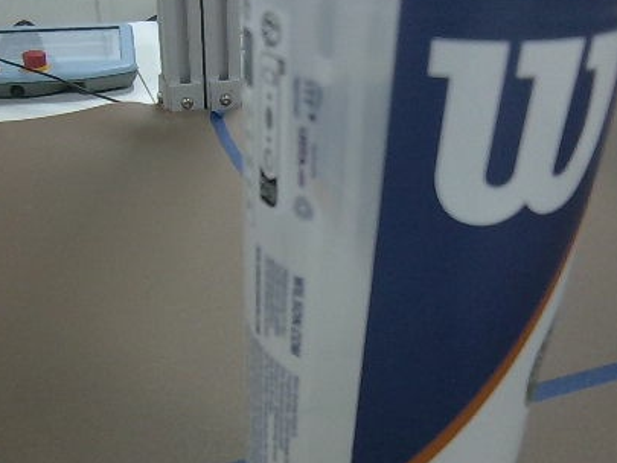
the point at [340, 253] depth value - 128mm
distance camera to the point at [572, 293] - 391mm
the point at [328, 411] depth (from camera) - 148mm
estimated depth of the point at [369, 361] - 137mm
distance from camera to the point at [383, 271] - 127mm
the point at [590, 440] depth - 296mm
